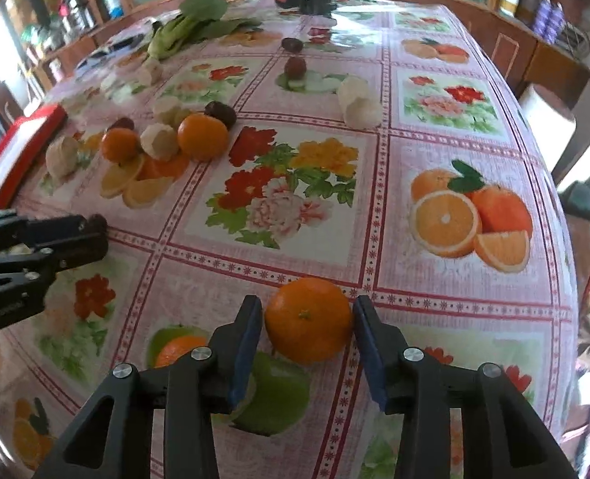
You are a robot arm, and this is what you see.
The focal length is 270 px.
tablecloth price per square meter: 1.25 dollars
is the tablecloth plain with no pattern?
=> no, it has flowers and fruit on it
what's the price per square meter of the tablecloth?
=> 1.25 dollars
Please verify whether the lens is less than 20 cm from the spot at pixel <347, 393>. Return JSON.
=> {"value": true}
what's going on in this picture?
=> a black gripper has its fingers around an orange fruit on a table with a floral and fruit patterned tablecloth, with more produce further back.
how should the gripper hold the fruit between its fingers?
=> gently, without squashing it
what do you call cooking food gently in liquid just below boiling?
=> simmering
